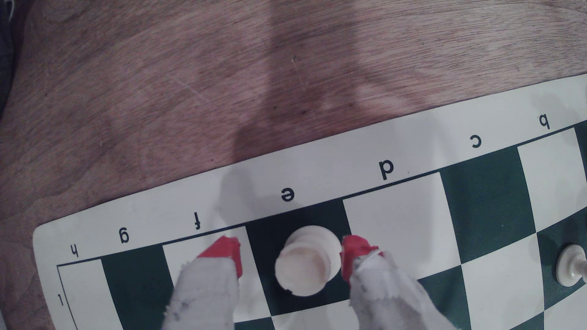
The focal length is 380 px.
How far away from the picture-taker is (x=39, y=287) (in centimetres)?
15.3

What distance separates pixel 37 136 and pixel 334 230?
17.4 cm

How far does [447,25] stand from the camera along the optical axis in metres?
0.14

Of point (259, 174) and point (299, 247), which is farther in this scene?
point (259, 174)

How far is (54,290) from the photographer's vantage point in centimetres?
15.0

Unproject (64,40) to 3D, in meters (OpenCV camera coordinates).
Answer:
(-0.149, -0.081, 0.167)

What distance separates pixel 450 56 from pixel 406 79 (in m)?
0.02

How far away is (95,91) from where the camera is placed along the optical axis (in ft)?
0.52

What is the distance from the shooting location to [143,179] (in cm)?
15.0

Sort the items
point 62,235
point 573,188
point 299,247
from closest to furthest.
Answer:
1. point 299,247
2. point 573,188
3. point 62,235

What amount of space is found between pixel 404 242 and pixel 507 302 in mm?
56

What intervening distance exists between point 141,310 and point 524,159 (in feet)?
0.59

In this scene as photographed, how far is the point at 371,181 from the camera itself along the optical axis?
0.14 metres

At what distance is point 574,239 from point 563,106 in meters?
0.06

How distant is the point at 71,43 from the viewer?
165 mm

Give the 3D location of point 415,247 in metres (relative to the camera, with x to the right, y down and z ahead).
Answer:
(0.040, 0.028, 0.135)

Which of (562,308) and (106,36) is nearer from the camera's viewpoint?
(562,308)

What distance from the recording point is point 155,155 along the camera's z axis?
0.15 meters

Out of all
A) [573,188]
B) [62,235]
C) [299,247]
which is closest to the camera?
[299,247]

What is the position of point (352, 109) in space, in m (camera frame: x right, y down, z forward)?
(0.017, -0.024, 0.143)

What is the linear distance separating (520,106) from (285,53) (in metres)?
0.10

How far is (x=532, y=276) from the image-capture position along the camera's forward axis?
12.7 centimetres

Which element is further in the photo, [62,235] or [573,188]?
[62,235]
